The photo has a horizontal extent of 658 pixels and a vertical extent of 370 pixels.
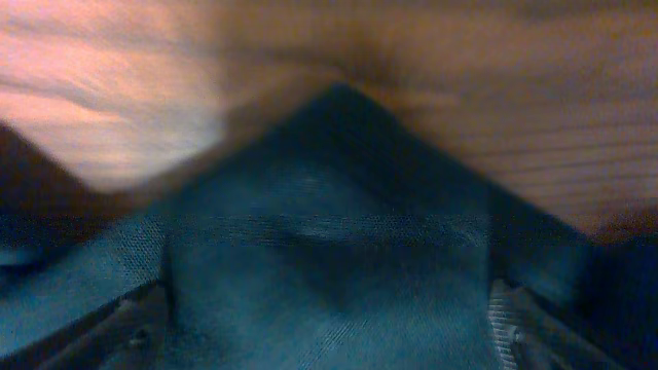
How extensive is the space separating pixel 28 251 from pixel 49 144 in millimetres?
35

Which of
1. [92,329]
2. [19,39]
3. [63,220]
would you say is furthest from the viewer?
[63,220]

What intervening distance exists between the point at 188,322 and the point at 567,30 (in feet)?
0.421

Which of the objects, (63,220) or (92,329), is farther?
(63,220)

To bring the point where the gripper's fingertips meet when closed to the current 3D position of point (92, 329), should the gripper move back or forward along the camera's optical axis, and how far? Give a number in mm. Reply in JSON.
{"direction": "back", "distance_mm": 26}

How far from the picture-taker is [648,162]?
8.8cm

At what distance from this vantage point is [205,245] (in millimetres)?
97

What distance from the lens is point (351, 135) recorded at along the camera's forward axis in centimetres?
9.1

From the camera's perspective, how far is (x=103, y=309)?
0.075m

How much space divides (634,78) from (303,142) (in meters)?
0.084

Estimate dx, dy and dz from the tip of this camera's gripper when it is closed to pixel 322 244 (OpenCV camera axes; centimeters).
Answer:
(-0.1, -1.7, 0.1)

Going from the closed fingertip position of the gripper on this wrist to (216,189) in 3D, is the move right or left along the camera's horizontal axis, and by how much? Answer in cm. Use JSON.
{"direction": "left", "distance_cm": 3.1}

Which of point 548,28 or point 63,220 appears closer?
point 548,28

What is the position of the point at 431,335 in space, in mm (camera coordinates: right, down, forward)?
(32, 46, 100)

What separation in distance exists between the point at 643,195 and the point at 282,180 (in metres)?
0.100

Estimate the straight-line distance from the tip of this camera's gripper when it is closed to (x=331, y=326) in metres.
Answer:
0.010

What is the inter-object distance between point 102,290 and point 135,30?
77 millimetres

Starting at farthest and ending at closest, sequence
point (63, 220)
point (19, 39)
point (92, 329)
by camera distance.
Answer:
point (63, 220) > point (19, 39) > point (92, 329)

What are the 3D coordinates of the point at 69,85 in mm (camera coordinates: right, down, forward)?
(-75, -28, 96)

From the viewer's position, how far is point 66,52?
92 mm

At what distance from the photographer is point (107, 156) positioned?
0.338 feet

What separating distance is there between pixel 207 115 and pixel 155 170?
0.025 m

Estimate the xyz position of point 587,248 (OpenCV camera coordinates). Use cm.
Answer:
(7.6, 1.9, 9.6)

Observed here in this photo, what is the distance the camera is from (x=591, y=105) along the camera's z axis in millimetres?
84

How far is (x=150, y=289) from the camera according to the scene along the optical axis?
9.0 cm

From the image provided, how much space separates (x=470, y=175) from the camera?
91 mm
